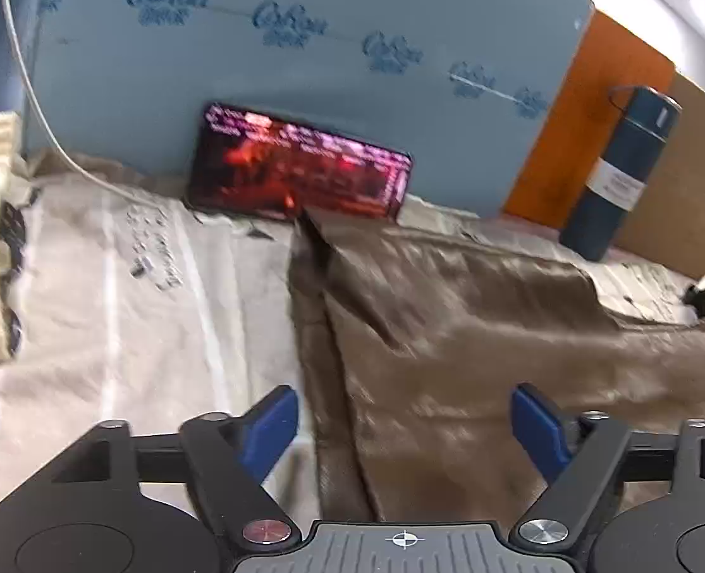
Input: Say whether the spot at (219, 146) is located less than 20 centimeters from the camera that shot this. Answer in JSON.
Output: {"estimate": false}
